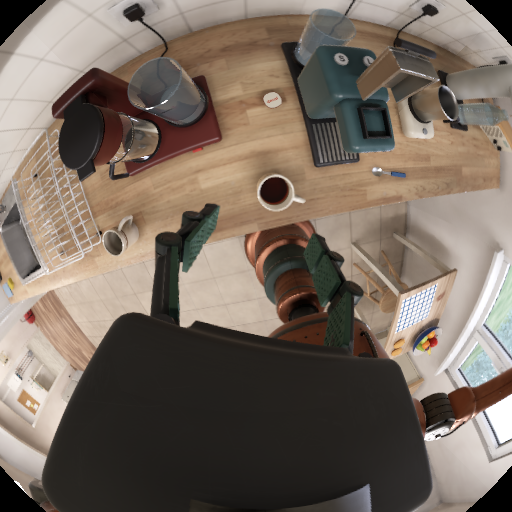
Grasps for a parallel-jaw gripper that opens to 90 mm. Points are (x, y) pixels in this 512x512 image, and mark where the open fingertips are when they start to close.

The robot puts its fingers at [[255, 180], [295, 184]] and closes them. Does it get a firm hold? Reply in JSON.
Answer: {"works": true}

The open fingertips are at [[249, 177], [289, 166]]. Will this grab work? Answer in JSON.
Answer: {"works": false, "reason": "slips"}

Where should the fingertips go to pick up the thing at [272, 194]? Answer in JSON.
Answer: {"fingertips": [[265, 208], [275, 170]]}

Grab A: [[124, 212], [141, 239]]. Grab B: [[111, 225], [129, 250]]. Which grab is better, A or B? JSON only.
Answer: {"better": "B", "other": "slips"}

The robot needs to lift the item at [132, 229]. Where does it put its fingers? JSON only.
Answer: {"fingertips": [[112, 224], [129, 250]]}

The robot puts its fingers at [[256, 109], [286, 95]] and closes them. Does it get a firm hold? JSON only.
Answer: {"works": false, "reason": "blocked"}

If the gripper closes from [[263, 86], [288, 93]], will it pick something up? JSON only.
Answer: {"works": false, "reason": "misses"}

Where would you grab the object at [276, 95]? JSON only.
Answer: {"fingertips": [[258, 98], [284, 106]]}

